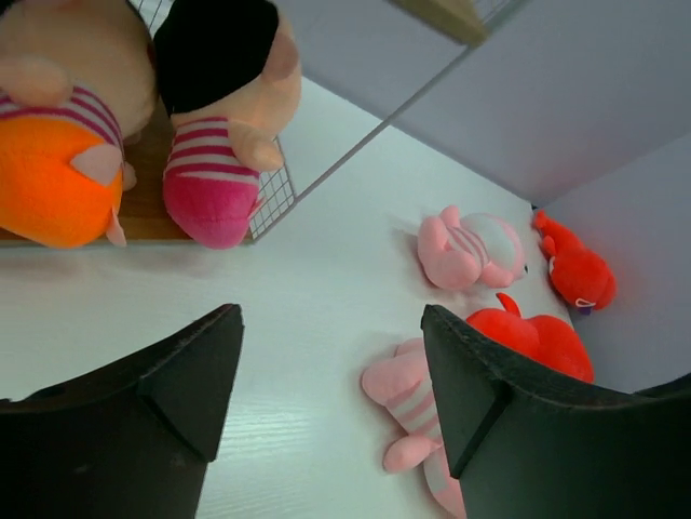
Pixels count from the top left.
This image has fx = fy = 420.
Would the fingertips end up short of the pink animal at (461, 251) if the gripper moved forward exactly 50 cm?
No
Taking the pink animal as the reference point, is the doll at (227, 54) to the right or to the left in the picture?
Left
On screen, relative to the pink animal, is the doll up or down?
Up
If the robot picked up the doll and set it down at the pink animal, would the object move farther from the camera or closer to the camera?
Farther
